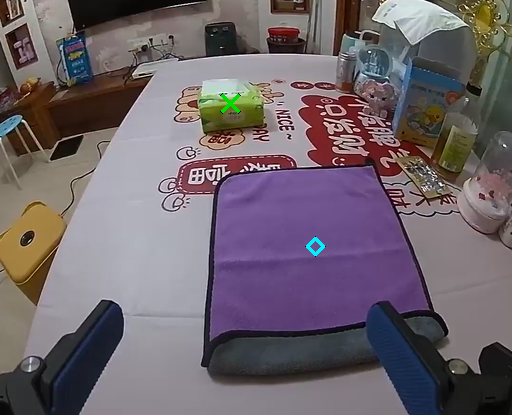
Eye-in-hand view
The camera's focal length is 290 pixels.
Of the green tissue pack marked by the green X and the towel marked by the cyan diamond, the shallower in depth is the towel.
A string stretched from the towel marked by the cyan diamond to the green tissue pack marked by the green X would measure 34.7 cm.
